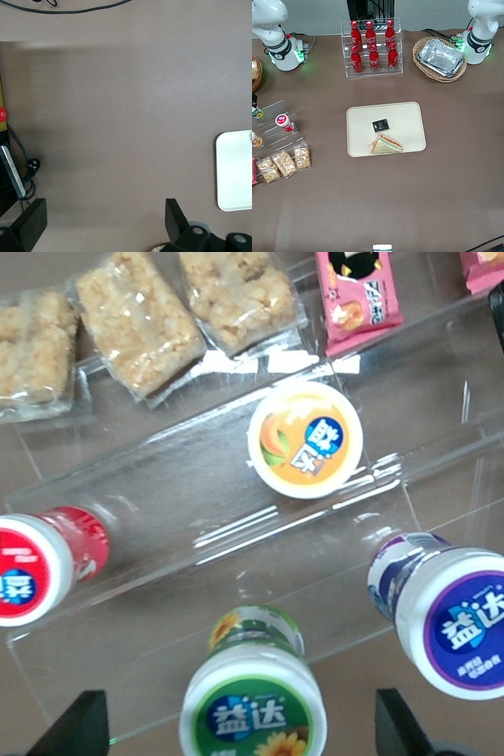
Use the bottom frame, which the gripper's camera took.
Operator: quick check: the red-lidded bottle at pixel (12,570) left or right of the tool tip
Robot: Left
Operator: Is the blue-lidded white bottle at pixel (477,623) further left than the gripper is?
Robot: Nope
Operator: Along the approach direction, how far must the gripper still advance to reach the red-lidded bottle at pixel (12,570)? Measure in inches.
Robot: ~2.7 inches
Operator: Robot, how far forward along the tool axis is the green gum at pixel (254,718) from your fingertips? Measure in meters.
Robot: ~0.010 meters
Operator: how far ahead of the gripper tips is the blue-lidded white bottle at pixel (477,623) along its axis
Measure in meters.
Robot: ~0.012 meters
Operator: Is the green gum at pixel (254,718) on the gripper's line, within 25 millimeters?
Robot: Yep
